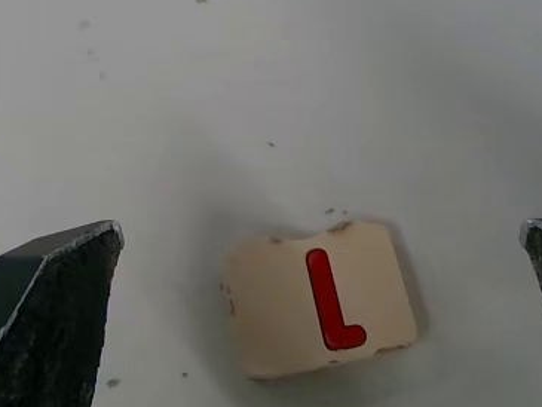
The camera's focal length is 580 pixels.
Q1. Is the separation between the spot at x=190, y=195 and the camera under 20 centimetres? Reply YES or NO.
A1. YES

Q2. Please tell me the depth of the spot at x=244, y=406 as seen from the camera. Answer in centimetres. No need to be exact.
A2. ~11 centimetres

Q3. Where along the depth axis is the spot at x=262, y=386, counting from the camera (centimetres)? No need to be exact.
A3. ~11 centimetres

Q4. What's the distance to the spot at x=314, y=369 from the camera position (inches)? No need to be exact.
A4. ~4 inches

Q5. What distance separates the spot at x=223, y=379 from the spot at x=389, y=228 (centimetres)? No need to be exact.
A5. ~5 centimetres

